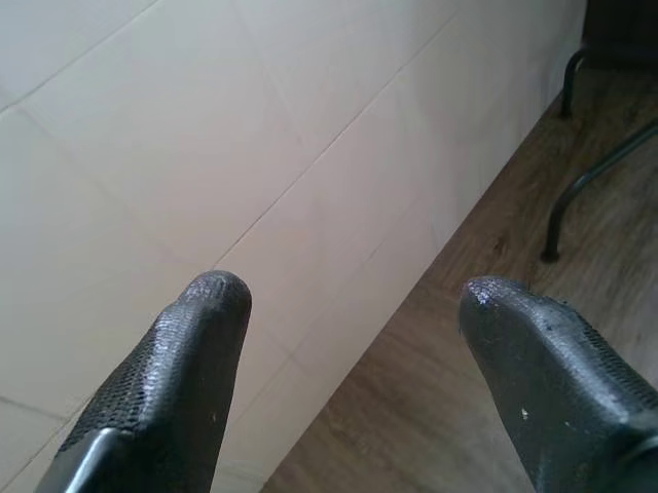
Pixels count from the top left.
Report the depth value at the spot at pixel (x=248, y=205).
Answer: approximately 47.3 centimetres
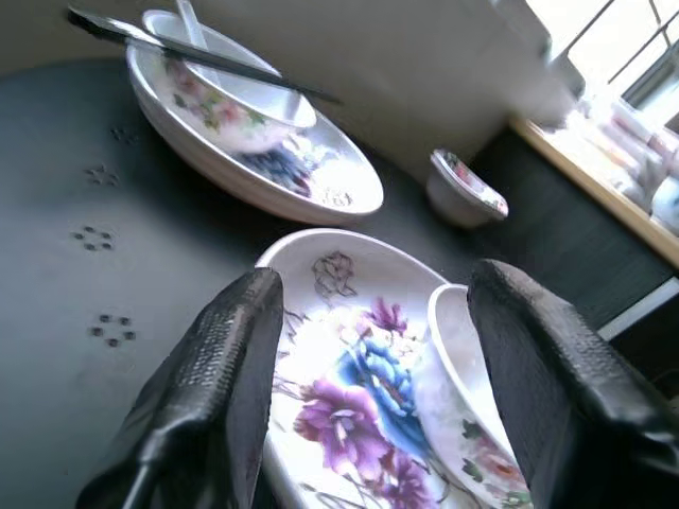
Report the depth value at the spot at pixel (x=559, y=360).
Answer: approximately 6.3 centimetres
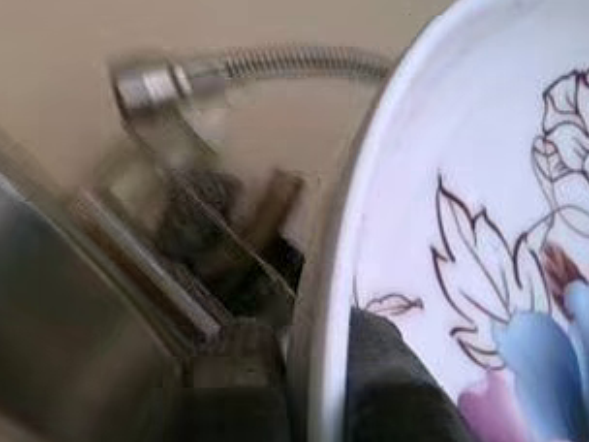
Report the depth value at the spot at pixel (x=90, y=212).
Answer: approximately 62.5 centimetres
